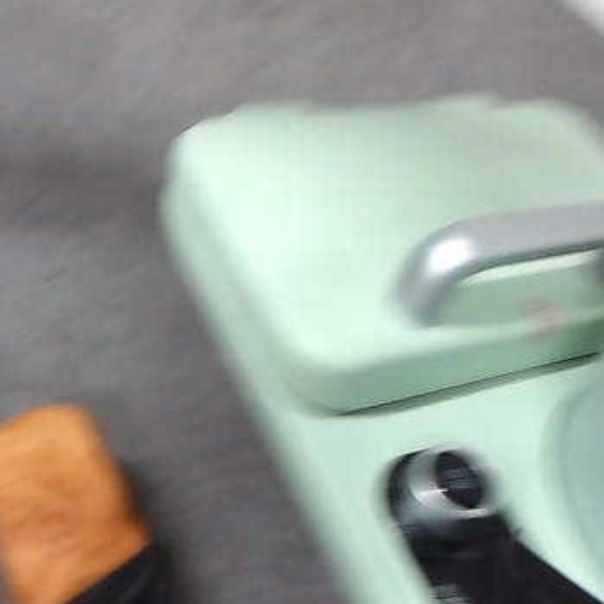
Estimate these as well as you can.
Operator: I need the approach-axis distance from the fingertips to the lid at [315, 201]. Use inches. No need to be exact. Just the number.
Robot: 10
